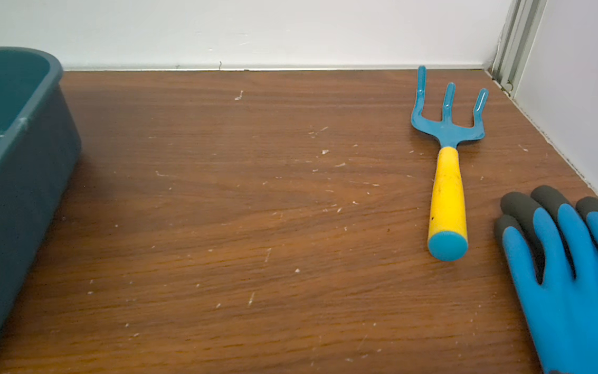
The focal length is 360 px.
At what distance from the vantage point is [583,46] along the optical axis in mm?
342

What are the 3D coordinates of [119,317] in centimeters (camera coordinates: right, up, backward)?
(-9.4, -6.6, -21.4)

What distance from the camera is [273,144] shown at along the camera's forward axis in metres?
0.329

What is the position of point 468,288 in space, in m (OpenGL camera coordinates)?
(0.108, -0.060, -0.208)

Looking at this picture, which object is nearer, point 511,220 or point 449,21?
point 511,220

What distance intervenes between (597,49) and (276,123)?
34.0 centimetres

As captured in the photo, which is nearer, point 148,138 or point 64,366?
point 64,366

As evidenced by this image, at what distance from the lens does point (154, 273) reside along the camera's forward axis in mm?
234

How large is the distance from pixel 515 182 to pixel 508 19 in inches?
11.58

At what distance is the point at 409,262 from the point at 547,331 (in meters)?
0.086

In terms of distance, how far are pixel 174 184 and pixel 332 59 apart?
0.914 feet

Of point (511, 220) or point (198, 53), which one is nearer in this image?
point (511, 220)

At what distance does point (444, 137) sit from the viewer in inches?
12.36

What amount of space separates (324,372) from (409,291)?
0.068 m

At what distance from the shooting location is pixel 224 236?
25.2 cm

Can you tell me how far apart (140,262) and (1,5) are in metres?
0.365

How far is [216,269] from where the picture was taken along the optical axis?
0.763ft

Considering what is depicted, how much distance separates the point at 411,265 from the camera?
0.734 feet

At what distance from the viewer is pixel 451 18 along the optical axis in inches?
17.88

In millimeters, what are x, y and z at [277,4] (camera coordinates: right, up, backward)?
(-21, 204, -443)

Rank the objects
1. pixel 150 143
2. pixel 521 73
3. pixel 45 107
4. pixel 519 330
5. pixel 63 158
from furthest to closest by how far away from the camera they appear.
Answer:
pixel 521 73, pixel 150 143, pixel 63 158, pixel 45 107, pixel 519 330

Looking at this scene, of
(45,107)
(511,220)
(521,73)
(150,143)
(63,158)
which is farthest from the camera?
(521,73)

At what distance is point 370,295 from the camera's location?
210 mm
